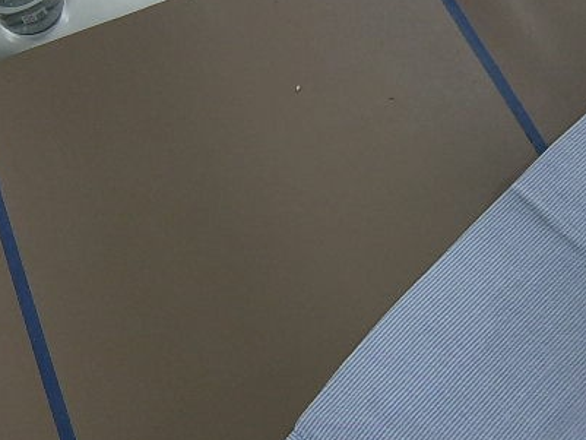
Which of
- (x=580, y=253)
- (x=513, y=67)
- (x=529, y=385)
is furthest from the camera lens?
(x=513, y=67)

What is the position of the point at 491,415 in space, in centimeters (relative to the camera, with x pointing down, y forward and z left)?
(13.2, 46.3, -13.4)

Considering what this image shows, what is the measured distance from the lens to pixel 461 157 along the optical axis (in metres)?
0.529

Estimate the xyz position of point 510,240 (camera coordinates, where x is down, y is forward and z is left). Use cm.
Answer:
(1.5, 50.7, -16.0)

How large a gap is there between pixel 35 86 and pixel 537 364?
1.432 feet

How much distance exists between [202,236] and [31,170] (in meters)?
0.145

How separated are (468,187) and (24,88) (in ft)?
1.186

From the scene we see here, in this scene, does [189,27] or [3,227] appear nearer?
[3,227]

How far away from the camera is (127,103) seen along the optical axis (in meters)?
0.542

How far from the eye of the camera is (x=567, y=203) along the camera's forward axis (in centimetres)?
51.7

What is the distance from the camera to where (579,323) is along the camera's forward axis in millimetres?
486

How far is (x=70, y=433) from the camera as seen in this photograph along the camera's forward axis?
45.4 centimetres

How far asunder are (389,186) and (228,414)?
0.205 meters

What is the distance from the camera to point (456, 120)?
0.540 m

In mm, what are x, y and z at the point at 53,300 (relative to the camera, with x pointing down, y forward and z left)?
(58, 485, 173)

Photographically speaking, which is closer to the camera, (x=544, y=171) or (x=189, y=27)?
(x=544, y=171)

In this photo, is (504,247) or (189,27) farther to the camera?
(189,27)

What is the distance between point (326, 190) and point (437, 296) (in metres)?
0.113

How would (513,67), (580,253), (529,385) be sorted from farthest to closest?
(513,67) > (580,253) > (529,385)

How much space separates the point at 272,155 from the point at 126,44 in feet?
0.523

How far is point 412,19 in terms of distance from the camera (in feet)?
1.877

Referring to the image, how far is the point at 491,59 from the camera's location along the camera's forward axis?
56.0 centimetres

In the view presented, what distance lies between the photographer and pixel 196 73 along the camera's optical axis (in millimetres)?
552
